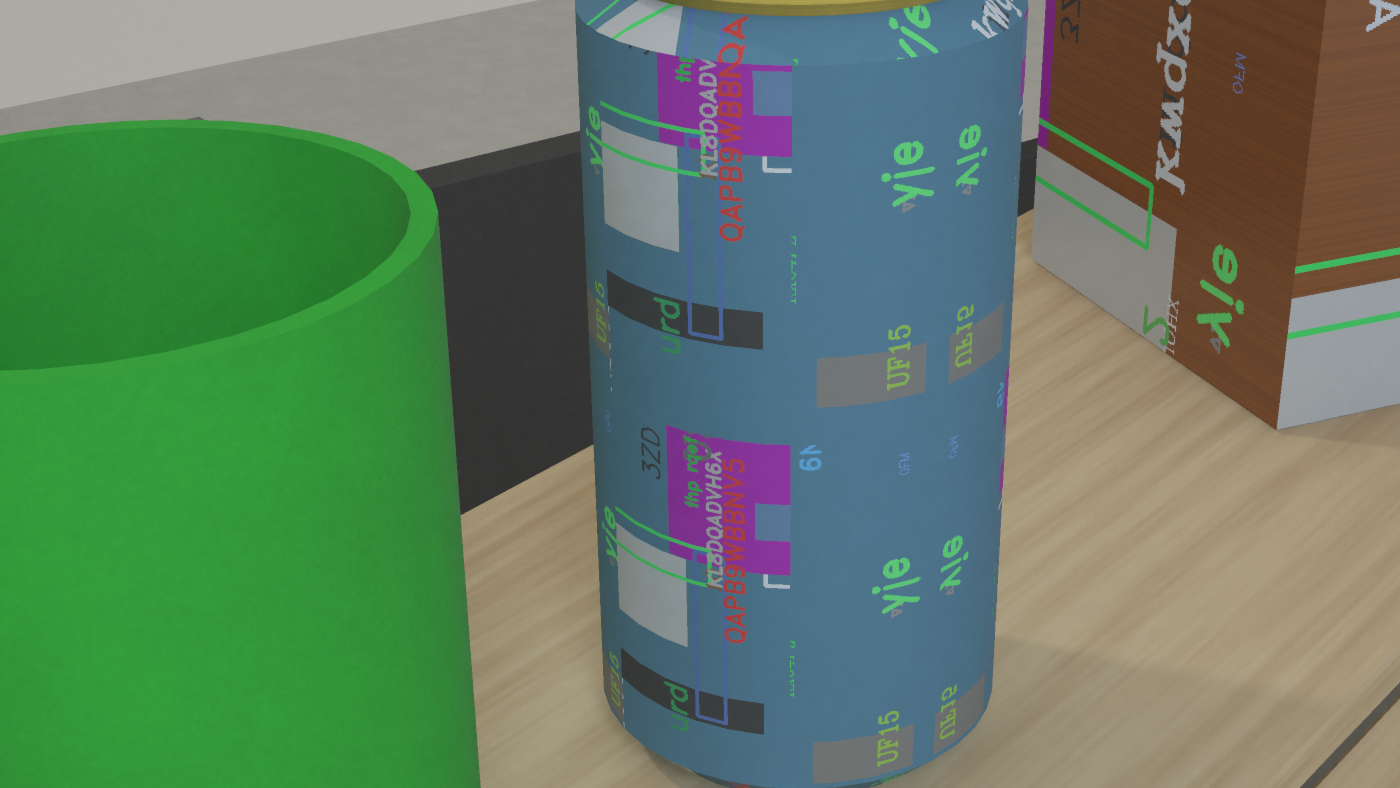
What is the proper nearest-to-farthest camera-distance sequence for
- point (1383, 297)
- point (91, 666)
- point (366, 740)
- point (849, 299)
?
point (91, 666)
point (366, 740)
point (849, 299)
point (1383, 297)

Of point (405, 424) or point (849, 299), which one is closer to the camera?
point (405, 424)

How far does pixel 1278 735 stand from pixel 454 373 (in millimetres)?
498

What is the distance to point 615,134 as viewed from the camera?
28.1cm

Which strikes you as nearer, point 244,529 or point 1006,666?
point 244,529

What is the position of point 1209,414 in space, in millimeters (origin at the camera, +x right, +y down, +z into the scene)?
(103, 4, 433)

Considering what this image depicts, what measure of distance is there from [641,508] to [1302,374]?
174 millimetres

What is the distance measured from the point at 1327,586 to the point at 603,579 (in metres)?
0.13

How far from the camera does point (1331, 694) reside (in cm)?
34.2

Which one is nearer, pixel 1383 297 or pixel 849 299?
pixel 849 299

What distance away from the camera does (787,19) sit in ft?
0.87

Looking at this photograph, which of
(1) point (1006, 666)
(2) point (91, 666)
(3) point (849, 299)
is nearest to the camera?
(2) point (91, 666)

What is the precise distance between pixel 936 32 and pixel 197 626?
11.9 cm

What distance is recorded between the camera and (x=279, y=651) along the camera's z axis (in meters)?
0.22

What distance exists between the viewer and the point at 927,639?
307 millimetres

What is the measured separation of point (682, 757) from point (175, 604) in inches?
4.73

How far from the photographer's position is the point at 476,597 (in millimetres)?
373

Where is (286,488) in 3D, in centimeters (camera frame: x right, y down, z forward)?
(-4.2, 0.9, 21.4)

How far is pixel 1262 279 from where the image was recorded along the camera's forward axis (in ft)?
1.38

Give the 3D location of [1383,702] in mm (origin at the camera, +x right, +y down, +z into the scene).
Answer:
(181, 82, 566)

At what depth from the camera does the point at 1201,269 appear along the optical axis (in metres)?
0.44

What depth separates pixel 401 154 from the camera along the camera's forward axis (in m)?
4.45

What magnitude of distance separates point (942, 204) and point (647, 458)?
0.06 m
